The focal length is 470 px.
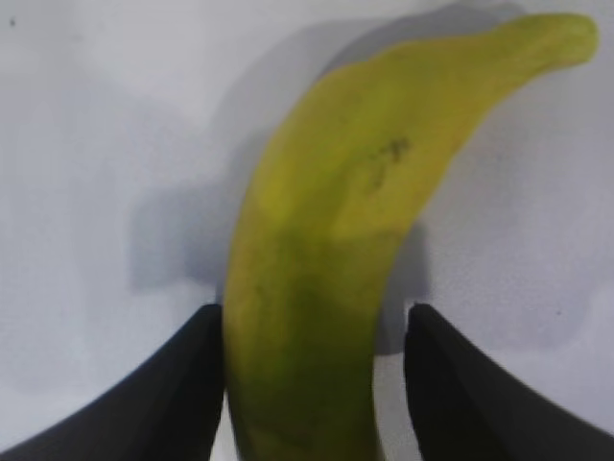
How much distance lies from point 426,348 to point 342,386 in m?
0.020

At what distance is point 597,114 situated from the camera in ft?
0.364

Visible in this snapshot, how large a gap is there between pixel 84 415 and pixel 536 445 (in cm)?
6.5

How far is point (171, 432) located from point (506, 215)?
3.39 inches

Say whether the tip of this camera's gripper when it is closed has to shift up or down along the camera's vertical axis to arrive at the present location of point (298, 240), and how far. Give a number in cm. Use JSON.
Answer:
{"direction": "up", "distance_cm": 2.7}

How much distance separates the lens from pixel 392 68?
0.302ft

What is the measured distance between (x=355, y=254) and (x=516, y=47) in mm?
53

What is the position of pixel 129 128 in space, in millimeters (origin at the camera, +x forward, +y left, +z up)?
(109, 41, 20)

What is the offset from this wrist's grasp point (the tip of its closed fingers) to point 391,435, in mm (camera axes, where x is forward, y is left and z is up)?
(1, -19, -25)

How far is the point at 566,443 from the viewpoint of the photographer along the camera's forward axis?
2.54 inches

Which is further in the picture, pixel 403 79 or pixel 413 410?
pixel 413 410

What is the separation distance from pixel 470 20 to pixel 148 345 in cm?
10.7

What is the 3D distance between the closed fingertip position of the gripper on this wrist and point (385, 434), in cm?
3.0

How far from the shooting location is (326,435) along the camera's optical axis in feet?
0.313

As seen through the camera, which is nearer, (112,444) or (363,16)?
(112,444)

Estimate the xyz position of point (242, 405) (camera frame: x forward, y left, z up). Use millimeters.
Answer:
(95, 13, -38)

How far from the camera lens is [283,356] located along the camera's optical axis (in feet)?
0.300

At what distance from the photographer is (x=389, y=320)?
117 millimetres

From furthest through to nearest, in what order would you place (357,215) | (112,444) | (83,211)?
(83,211), (357,215), (112,444)

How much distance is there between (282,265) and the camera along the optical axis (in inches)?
3.53

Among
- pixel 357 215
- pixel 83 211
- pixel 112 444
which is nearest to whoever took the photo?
pixel 112 444

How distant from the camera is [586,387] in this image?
121 mm

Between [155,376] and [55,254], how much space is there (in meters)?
0.047

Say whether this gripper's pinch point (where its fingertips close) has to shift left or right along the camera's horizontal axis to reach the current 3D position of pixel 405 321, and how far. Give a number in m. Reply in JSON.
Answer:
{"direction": "right", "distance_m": 0.022}

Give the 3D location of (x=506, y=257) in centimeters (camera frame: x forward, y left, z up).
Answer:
(11.5, -4.8, -1.0)

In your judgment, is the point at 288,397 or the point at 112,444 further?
the point at 288,397

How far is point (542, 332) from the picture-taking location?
11.8cm
